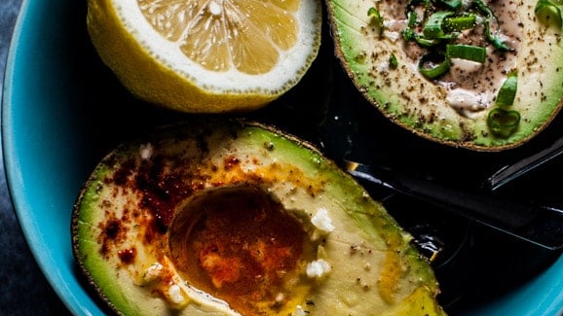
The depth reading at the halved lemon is three hundred sixty-five millimetres.
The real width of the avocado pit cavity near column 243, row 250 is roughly forty millimetres.
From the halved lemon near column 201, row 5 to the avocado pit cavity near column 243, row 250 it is sixty-five millimetres.
